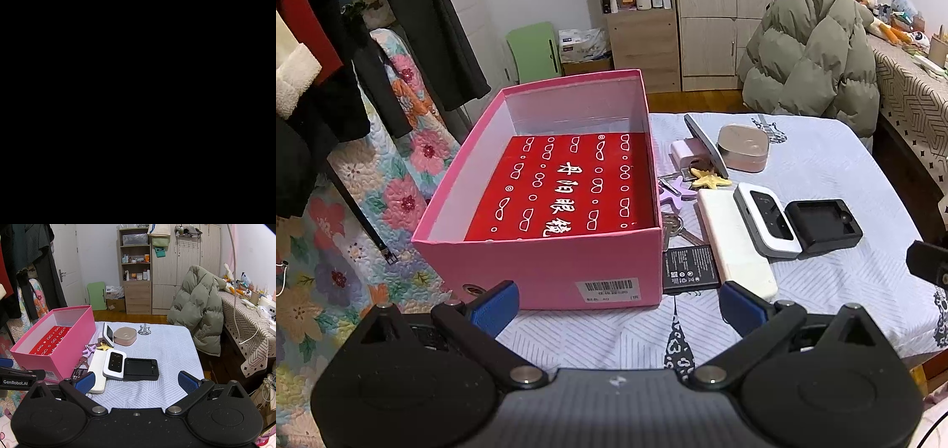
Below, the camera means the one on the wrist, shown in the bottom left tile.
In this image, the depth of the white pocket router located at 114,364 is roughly three hundred thirty-three millimetres.
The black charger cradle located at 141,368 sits three hundred twenty-five millimetres from the camera.
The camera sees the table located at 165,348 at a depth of four hundred fourteen millimetres.
